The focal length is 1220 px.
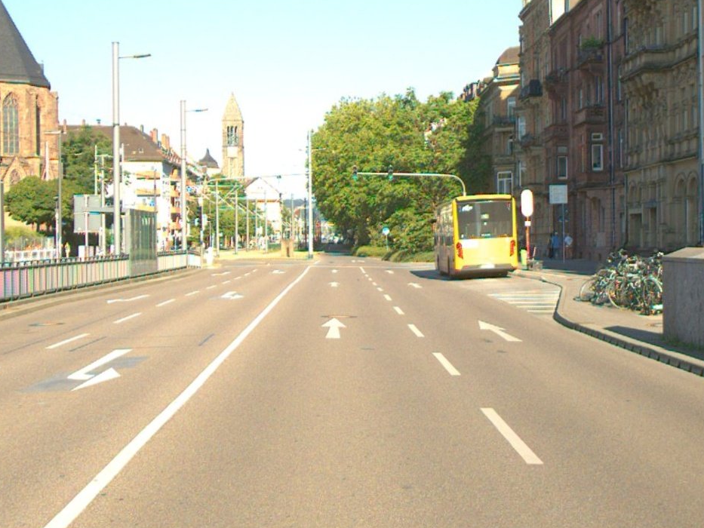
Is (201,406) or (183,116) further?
(183,116)

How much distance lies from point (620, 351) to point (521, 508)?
11.3 m

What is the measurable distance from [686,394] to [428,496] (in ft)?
20.2

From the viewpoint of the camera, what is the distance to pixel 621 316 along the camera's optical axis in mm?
24460

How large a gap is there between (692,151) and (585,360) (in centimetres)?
3962

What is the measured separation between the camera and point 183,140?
67.0 m

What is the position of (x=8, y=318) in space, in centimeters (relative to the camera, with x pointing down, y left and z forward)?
(119, 788, 2818)

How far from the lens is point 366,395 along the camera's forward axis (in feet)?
41.6

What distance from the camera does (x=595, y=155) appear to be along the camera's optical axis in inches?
2896

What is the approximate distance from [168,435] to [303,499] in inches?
107

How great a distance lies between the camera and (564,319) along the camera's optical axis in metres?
24.7

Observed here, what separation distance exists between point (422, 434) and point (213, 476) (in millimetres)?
2536

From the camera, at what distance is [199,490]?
7782 millimetres

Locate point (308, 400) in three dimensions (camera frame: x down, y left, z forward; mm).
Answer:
(1309, 430, 12312)

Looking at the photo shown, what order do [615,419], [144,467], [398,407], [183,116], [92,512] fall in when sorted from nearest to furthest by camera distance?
[92,512] < [144,467] < [615,419] < [398,407] < [183,116]

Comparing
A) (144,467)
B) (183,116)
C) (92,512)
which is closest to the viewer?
(92,512)

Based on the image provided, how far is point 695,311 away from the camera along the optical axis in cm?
1726

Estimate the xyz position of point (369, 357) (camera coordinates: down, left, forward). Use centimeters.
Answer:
(124, -25, 1689)

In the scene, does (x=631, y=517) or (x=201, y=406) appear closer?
(x=631, y=517)

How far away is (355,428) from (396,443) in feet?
2.45

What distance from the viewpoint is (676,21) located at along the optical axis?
5685 centimetres

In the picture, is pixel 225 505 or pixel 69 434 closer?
pixel 225 505

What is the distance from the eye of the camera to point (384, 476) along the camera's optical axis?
8.29 meters
